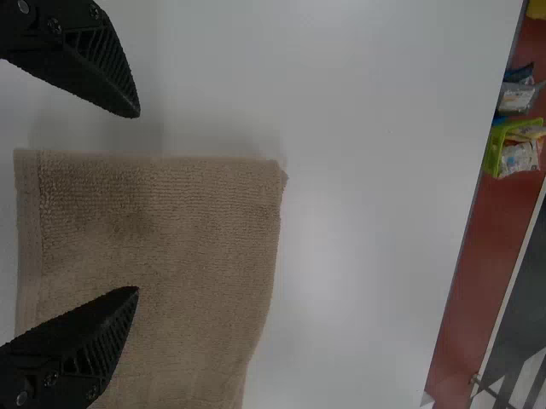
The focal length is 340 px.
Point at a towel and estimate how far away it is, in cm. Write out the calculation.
Location: (171, 247)
Edges: (18, 277), (272, 287)
Apparent span = sqrt((272 - 18)^2 + (287 - 277)^2) = 254 px
Actual span ≈ 17.6 cm
Depth = focal length * actual span / apparent span = 340 * 17.6 / 254 = 23.6 cm
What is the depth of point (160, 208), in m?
0.221
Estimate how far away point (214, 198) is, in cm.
23.6
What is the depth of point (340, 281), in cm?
36.5
